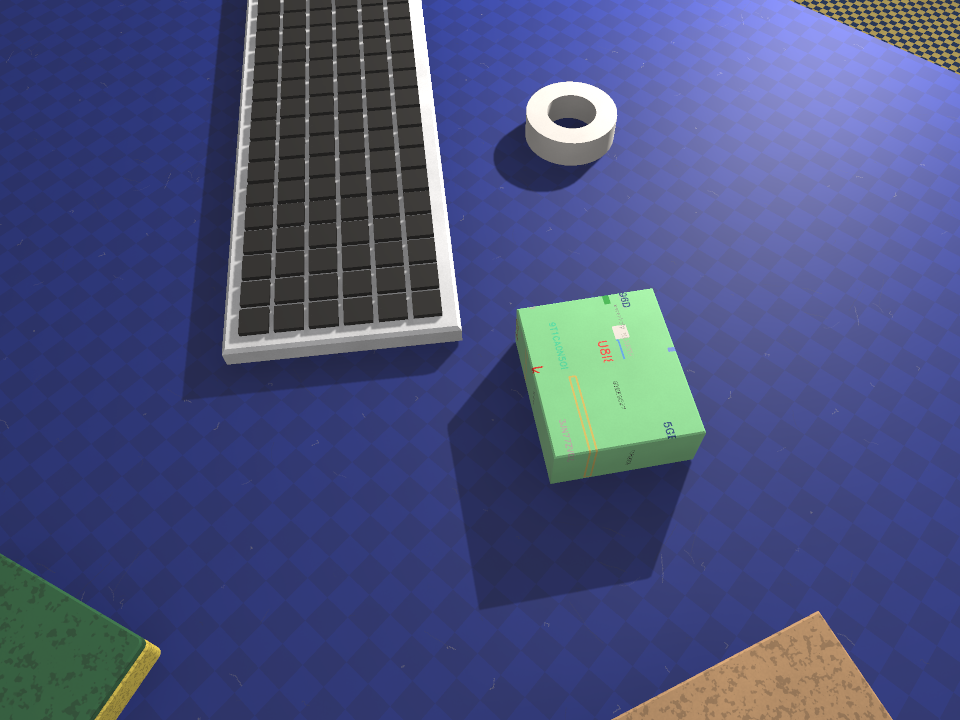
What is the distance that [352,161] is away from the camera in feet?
1.61

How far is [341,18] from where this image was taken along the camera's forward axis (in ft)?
1.87

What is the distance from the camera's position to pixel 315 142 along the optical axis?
1.646 feet

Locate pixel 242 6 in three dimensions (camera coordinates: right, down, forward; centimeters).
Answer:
(-18.4, -27.3, 60.7)

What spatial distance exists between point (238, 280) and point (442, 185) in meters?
0.14

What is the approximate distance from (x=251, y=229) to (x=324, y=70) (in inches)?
5.69

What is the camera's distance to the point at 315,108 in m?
0.52

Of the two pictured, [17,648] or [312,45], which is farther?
[312,45]

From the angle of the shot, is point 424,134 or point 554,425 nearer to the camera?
point 554,425

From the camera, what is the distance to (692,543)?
1.235 ft

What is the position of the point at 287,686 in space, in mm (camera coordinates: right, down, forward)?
(-85, 143, 345)

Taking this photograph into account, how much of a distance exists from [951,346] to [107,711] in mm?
456

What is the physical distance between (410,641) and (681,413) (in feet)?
0.54

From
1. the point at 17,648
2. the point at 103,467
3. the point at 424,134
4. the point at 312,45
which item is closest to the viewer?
the point at 17,648

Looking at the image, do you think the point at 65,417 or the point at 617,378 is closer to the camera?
the point at 617,378

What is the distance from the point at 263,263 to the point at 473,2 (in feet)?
0.97

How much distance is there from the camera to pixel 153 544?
14.96 inches

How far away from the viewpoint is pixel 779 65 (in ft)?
1.84

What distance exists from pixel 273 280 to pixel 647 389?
21.7 centimetres

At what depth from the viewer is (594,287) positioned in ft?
1.50

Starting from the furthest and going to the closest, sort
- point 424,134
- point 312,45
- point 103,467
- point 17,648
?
1. point 312,45
2. point 424,134
3. point 103,467
4. point 17,648

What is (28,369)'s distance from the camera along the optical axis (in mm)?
434

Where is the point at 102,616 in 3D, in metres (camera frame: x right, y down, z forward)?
(-0.163, 0.110, 0.338)
